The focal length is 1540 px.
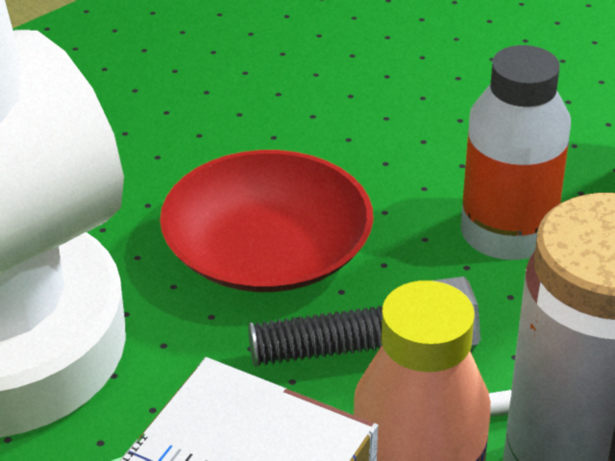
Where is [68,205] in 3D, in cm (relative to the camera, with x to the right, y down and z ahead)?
(-9.4, -1.0, 61.0)

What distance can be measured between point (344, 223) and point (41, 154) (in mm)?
189

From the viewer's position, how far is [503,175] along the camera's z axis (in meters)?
0.702

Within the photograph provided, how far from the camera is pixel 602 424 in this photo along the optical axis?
560mm

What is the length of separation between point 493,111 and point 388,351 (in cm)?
21.6

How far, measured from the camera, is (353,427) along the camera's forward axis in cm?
43.5

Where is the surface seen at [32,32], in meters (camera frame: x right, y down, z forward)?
(-0.112, -0.081, 0.625)

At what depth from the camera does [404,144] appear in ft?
2.632

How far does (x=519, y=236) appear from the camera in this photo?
72.4 cm

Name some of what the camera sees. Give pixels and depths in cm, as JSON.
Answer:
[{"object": "bottle", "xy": [426, 378], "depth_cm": 50.5}]

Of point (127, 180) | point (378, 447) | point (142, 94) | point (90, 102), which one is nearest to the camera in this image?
point (378, 447)

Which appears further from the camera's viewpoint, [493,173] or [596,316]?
[493,173]

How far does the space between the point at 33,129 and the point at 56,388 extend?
114 millimetres

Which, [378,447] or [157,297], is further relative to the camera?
[157,297]

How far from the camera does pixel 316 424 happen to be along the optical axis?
1.432 feet

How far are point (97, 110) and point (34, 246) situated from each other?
0.060 m

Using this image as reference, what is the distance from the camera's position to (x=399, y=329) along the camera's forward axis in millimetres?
498

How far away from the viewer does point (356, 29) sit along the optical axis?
2.906 feet
